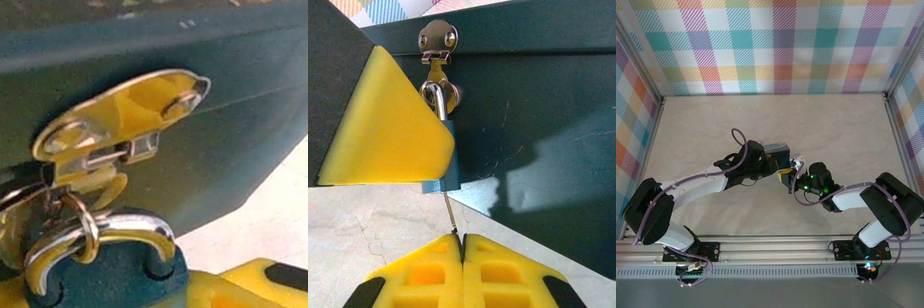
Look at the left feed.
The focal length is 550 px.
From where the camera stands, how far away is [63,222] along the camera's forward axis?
0.075m

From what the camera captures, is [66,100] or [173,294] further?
[173,294]

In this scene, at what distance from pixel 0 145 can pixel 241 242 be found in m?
0.247

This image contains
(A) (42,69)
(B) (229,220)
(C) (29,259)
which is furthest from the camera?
(B) (229,220)

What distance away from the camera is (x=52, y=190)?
7.2 centimetres

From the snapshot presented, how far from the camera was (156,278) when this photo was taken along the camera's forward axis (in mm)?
84

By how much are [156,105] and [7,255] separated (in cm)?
3.3

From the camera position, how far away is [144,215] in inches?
3.14

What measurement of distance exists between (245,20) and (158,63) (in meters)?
0.013

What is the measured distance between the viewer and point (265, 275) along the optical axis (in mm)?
136

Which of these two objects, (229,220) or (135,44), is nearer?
(135,44)

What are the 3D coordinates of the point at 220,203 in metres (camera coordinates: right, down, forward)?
(0.015, 0.011, 0.129)

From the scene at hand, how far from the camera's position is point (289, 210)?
0.319 m

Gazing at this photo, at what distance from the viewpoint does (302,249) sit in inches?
13.05

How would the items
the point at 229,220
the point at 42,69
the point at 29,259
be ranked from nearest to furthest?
the point at 42,69
the point at 29,259
the point at 229,220

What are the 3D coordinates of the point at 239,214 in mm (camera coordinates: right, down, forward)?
(43, 30, 289)

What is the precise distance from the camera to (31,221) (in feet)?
0.245

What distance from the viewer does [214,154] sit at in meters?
0.106

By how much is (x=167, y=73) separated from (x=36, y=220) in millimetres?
29

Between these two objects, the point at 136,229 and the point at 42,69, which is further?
the point at 136,229

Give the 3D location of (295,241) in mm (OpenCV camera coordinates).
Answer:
(80, 49, 326)
